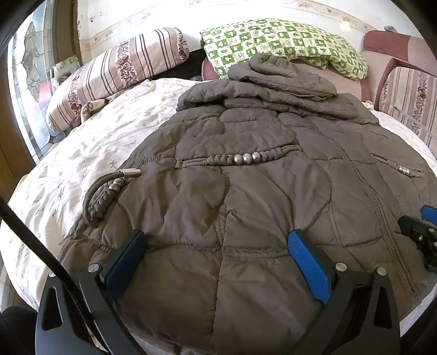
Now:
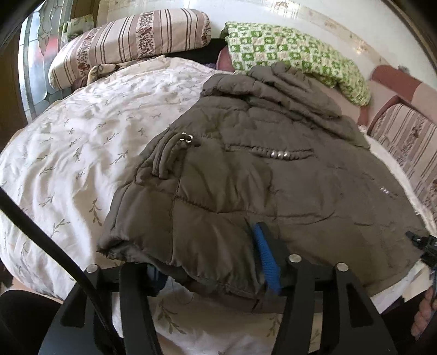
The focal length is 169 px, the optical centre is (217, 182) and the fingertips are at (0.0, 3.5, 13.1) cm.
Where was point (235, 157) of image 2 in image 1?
[178, 177]
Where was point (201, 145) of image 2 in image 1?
[142, 174]
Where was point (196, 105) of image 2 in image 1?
[163, 124]
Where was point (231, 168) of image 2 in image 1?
[167, 194]
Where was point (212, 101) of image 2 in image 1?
[179, 116]
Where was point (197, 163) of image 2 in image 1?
[125, 201]
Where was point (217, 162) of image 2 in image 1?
[149, 190]
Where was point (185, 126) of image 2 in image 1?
[137, 154]
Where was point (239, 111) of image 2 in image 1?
[209, 118]
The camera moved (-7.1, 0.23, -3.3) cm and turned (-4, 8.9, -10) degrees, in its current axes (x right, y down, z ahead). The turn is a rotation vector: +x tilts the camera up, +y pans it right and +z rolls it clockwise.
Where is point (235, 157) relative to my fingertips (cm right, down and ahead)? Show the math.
Same point in image 1: (178, 177)
Lens distortion: small
Without the rotation = (178, 177) rotated by (4, -8.9, 10) degrees = (152, 155)
Parallax in x = 152 - 235 = -83 px
Pixels from centre = 152 - 217 = -65 px
Depth = (focal length * move right - pixels from centre * move ahead) / parallax = (169 * (-7.1) - (-65) * (-3.3)) / (-83) = (-1199.9 - 214.5) / (-83) = -1414.4 / (-83) = 17.0 cm
Right of the camera = (x - centre x) * depth / focal length = (235 - 217) * 17.0 / 169 = 1.8 cm
Down from the camera = (y - centre y) * depth / focal length = (157 - 182) * 17.0 / 169 = -2.5 cm
From the fingertips = (right, down, depth) - fingertips = (1.8, -2.5, 17.0) - (0.0, 3.5, 13.1) = (1.8, -6.0, 3.9) cm
Would closing now pinch that exact spot? no
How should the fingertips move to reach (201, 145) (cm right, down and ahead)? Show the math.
Same point in image 1: (142, 174)
Lens distortion: small
Without the rotation = (142, 174) rotated by (4, -8.9, 10) degrees = (111, 144)
Parallax in x = 111 - 201 = -90 px
Pixels from centre = 111 - 217 = -106 px
Depth = (focal length * move right - pixels from centre * move ahead) / parallax = (169 * (-7.1) - (-106) * (-3.3)) / (-90) = (-1199.9 - 349.8) / (-90) = -1549.7 / (-90) = 17.2 cm
Right of the camera: about -1.7 cm
Down from the camera: about -3.9 cm
From the fingertips = (right, down, depth) - fingertips = (-1.7, -3.9, 17.2) - (0.0, 3.5, 13.1) = (-1.7, -7.4, 4.1) cm
Would closing now pinch that exact spot? no
